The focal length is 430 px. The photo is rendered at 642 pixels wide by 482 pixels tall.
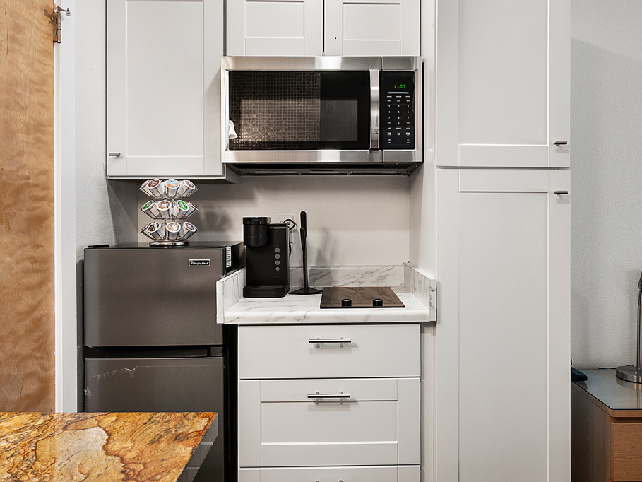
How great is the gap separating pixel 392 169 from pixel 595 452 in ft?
4.58

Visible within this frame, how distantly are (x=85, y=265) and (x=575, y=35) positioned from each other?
7.60ft

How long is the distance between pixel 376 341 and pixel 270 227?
68cm

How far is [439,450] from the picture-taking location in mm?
1474

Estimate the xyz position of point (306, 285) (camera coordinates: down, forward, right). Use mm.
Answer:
(205, 1958, -66)

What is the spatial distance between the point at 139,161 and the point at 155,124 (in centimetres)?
16

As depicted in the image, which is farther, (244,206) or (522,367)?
(244,206)

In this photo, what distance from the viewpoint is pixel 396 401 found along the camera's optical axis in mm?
1508

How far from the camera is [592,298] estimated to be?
1.95 metres

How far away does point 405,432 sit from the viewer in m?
1.50

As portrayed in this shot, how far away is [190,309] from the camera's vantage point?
157 cm

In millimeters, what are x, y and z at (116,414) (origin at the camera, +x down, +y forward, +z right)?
(273, 685, -322)

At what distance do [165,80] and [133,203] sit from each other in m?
0.62

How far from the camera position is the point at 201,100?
179 centimetres

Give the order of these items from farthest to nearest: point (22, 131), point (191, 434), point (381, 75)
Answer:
point (381, 75), point (22, 131), point (191, 434)

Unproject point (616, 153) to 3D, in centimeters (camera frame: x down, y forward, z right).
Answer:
(-40, 193, 137)

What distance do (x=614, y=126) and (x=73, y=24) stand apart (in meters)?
2.28

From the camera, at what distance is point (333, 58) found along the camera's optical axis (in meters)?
1.68

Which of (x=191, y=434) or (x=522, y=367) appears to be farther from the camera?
(x=522, y=367)

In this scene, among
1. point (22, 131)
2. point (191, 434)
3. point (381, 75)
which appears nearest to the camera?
point (191, 434)

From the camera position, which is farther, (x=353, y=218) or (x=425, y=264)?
(x=353, y=218)

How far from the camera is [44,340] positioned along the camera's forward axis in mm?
1457

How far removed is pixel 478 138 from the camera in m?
1.49
